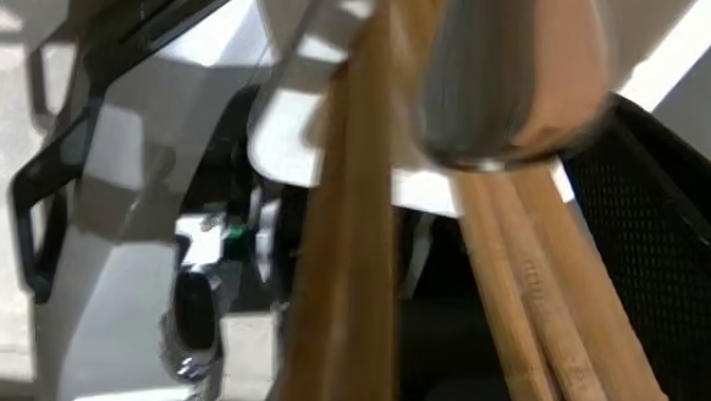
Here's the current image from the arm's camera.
From the wooden chopsticks at (x=350, y=290) to the point at (x=104, y=157) it is five hundred three millimetres.
The point at (x=336, y=225) and the point at (x=125, y=65) are four hundred fifty-two millimetres apart.
The range from the camera to the point at (x=125, y=65) is five hundred forty millimetres.
The distance between the camera and the wooden chopsticks at (x=350, y=290) comes out to one hundred twenty-one millimetres.
In this photo, of the point at (x=104, y=157) and the point at (x=336, y=225), the one closer to the camera is the point at (x=336, y=225).
